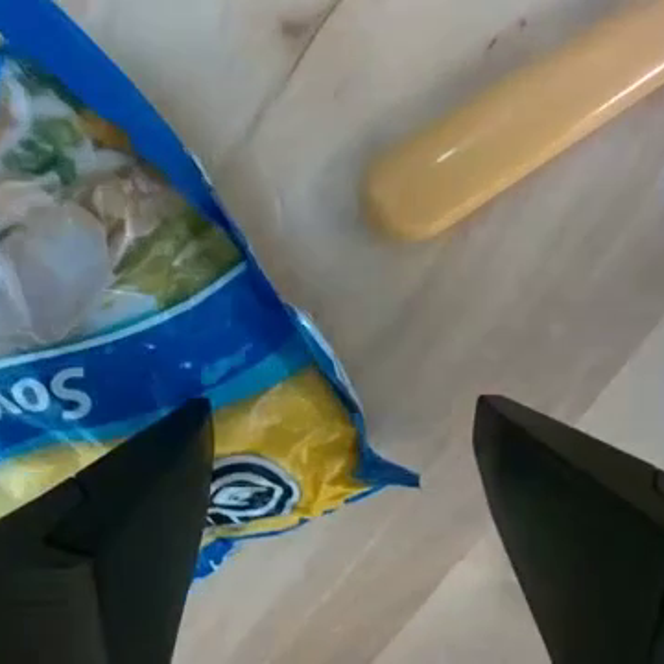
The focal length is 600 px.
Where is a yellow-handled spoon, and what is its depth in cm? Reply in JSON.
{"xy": [438, 176], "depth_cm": 12.0}
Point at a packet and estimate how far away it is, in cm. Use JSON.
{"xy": [19, 294], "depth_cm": 10.8}
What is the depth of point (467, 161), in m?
0.12
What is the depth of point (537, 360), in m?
0.13
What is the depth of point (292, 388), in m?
0.11
